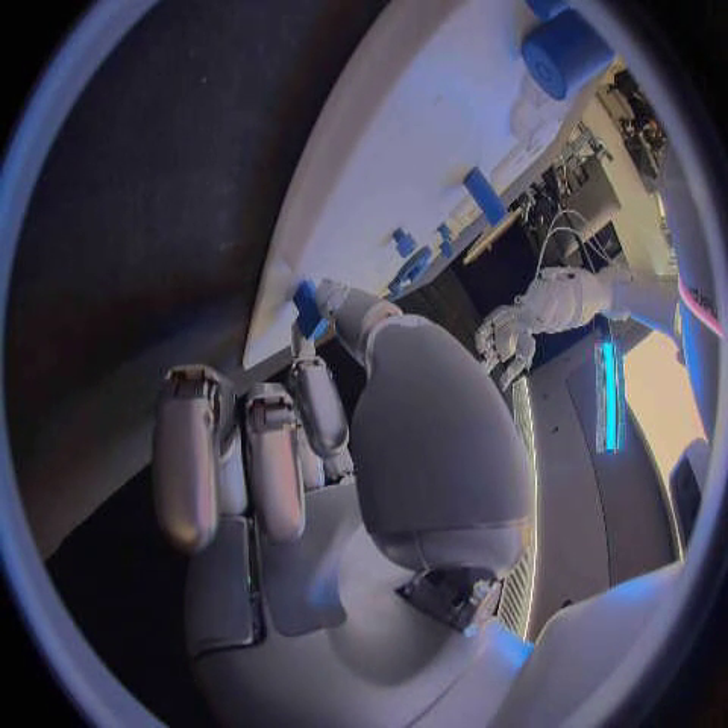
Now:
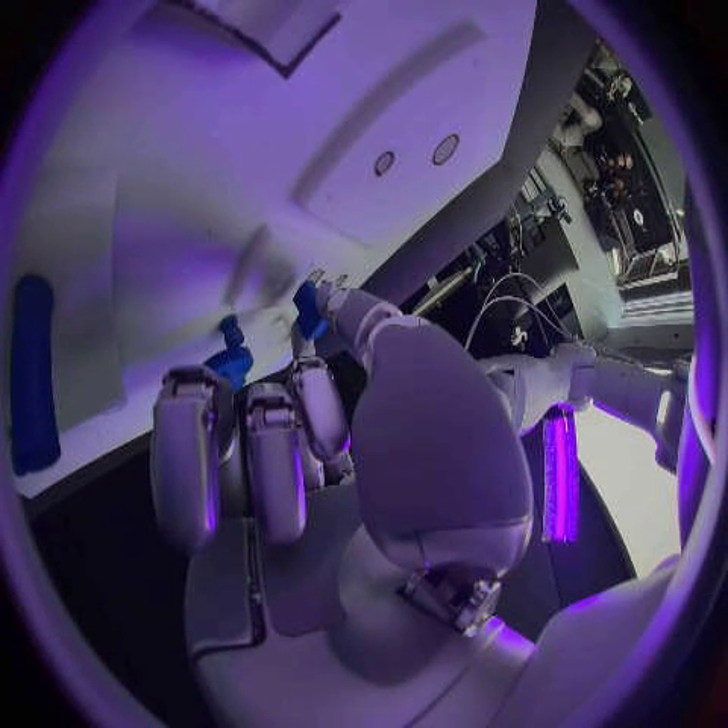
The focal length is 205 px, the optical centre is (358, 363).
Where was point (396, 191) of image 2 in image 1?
[510, 175]
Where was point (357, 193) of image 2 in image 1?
[501, 179]
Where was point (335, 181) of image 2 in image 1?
[500, 176]
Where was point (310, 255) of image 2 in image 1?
[476, 205]
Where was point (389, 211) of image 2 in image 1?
[503, 184]
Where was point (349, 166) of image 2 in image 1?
[505, 171]
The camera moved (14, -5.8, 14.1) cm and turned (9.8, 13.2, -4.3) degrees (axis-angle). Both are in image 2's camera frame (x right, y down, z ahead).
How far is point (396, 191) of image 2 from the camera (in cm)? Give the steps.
In image 1: (510, 175)
Lens distortion: too large to triangulate
Estimated depth: about 11.7 cm
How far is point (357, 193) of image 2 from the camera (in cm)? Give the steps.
In image 1: (501, 179)
Lens distortion: too large to triangulate
Estimated depth: about 9.8 cm
